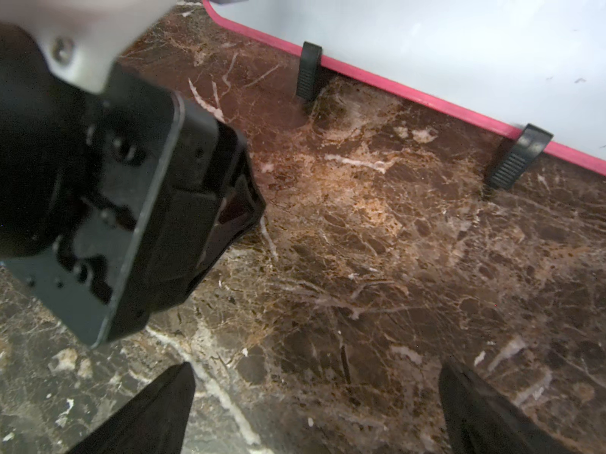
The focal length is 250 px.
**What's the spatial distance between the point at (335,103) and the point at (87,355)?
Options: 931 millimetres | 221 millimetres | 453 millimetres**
221 millimetres

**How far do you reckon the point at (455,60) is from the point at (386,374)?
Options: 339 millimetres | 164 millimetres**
164 millimetres

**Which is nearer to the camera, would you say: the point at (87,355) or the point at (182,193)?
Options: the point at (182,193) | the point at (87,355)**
the point at (182,193)

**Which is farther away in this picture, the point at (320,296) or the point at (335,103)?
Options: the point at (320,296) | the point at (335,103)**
the point at (335,103)

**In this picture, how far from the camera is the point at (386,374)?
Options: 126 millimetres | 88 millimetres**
126 millimetres

